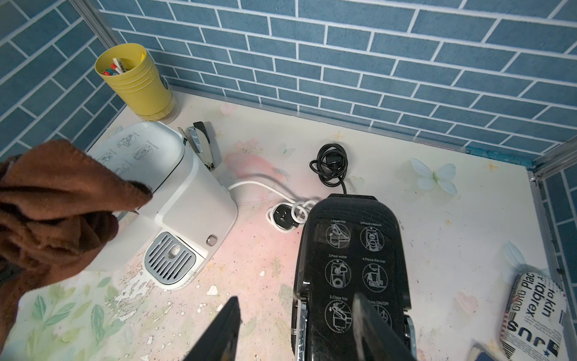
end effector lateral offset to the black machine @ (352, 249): right 2 inches
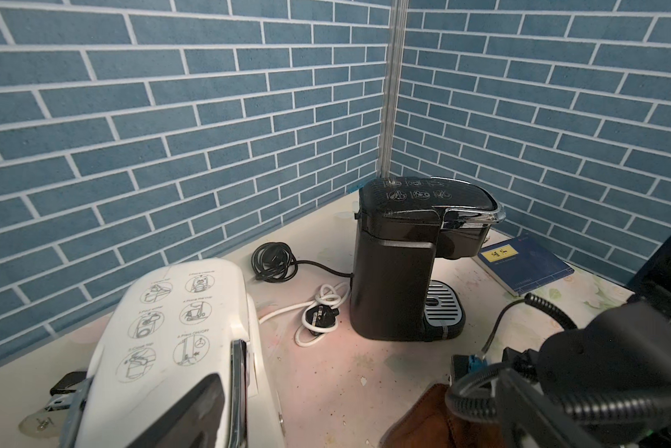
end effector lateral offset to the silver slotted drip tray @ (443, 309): right 6 inches
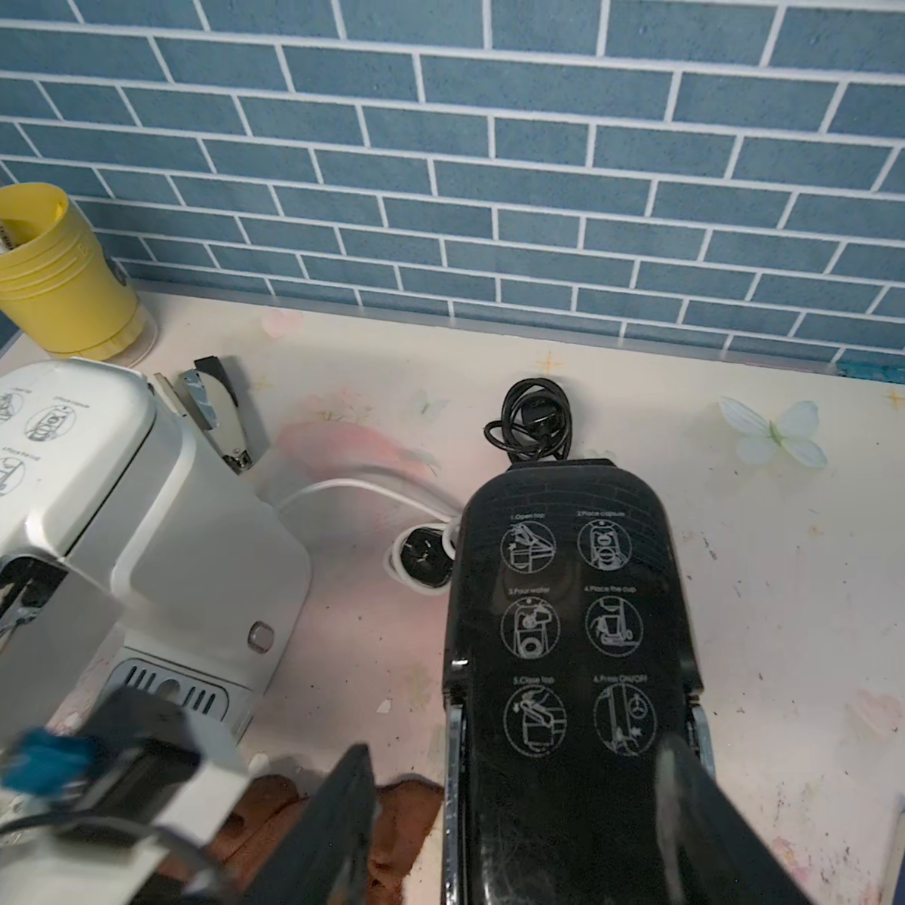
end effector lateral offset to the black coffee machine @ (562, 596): right 1 inch
